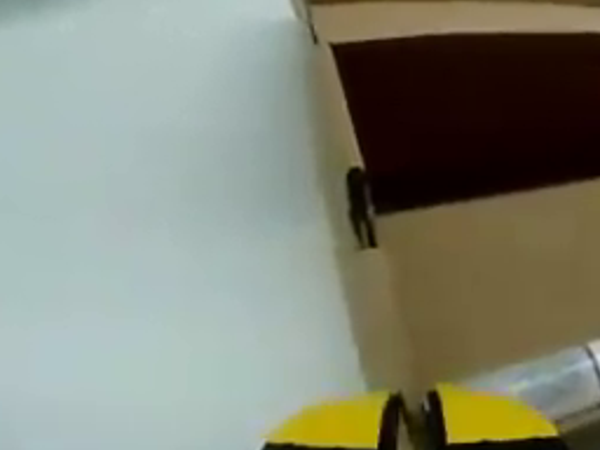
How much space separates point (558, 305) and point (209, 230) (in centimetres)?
17.3

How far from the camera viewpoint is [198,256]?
0.781ft

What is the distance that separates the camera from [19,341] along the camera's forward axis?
0.22 metres

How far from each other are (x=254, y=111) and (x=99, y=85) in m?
0.12

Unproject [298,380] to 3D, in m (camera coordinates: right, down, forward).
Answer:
(-0.003, 0.066, 0.204)

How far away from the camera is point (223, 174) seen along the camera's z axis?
0.26m

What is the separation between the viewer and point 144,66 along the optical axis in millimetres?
315

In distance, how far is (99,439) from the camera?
0.632 ft

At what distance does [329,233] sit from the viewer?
0.791ft

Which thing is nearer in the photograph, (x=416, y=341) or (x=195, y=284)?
(x=416, y=341)

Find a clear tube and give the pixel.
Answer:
[577, 373]

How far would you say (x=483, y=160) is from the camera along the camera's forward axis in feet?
0.80

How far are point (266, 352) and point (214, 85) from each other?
0.17 meters

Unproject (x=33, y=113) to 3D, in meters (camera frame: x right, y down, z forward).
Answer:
(-0.186, -0.068, 0.298)

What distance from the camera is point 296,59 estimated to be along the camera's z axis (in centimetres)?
31.0

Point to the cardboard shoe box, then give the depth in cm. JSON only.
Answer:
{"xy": [584, 247], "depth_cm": 22.5}

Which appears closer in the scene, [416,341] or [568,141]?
[416,341]

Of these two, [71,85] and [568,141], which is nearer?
[568,141]

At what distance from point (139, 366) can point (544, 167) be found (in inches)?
9.22
